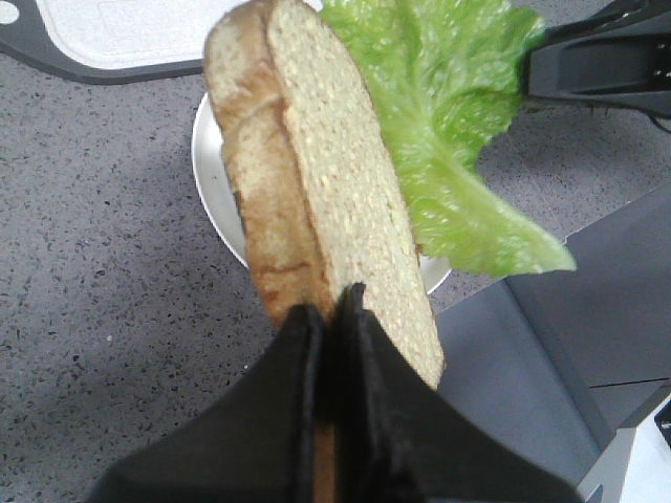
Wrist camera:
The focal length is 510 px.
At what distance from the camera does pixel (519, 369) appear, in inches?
53.4 inches
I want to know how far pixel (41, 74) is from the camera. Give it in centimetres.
28.2 centimetres
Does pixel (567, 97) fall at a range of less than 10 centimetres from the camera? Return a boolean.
false
